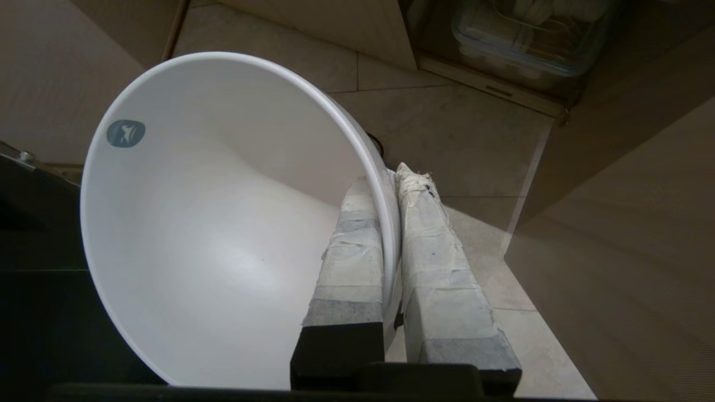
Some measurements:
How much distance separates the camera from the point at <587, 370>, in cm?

About 40 cm.

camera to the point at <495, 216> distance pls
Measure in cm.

About 107 cm.

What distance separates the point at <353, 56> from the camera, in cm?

About 115 cm.

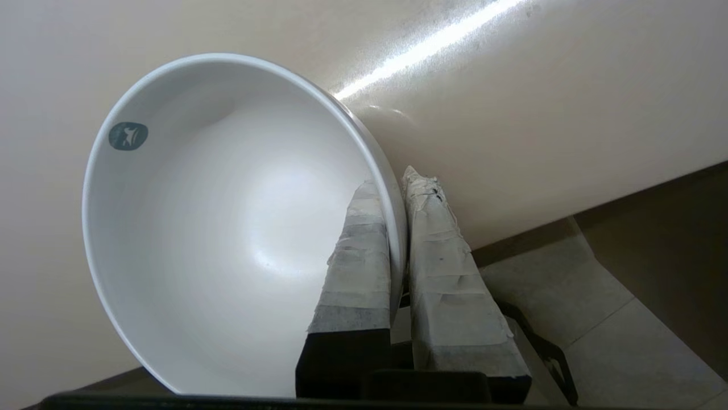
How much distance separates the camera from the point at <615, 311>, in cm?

About 108 cm.

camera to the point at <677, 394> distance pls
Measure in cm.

About 110 cm.

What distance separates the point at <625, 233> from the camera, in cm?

About 61 cm.

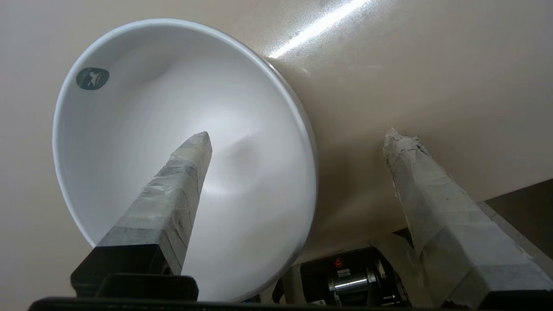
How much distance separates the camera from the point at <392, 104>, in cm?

About 14 cm.

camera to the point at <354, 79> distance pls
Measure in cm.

About 14 cm.

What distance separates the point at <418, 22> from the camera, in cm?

About 13 cm.

